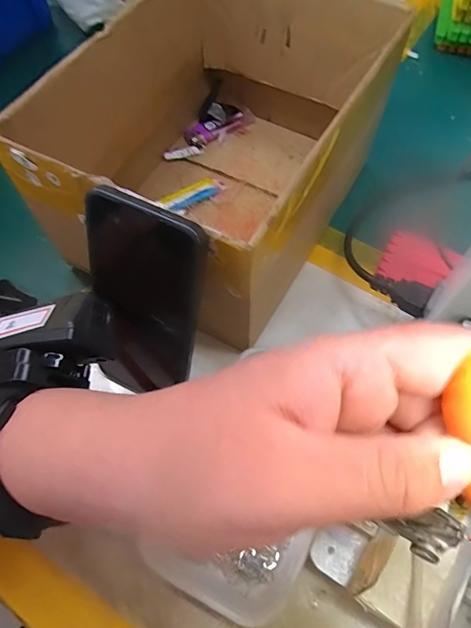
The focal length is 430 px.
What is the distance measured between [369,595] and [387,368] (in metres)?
0.200

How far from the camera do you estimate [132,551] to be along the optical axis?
28.4 cm

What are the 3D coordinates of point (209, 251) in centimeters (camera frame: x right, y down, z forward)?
(-1.5, -3.5, 24.8)

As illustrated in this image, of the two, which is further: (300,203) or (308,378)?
(300,203)

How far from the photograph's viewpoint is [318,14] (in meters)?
0.378

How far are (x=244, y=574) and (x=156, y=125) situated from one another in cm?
39.5

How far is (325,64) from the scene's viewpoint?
407 mm

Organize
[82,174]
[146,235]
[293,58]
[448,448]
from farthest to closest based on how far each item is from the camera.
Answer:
[293,58] → [146,235] → [82,174] → [448,448]

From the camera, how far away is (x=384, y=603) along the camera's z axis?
0.250 m

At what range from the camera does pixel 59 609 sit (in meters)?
0.275

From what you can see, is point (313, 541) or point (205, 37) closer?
point (313, 541)

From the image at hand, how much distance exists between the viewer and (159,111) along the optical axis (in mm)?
422

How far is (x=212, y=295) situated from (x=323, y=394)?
0.491 feet

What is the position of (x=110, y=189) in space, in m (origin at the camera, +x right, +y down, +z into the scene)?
(-0.071, -0.070, 0.252)

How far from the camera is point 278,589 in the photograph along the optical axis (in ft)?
0.872

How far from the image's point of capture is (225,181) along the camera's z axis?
453 mm

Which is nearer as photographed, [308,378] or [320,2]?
[308,378]

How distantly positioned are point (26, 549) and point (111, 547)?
0.058 m

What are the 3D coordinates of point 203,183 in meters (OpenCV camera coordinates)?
(-0.032, -0.129, 0.440)

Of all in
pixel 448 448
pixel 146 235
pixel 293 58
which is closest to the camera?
pixel 448 448

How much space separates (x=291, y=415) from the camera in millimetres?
127

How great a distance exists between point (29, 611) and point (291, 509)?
0.865 ft

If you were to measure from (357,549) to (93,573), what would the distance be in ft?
0.587
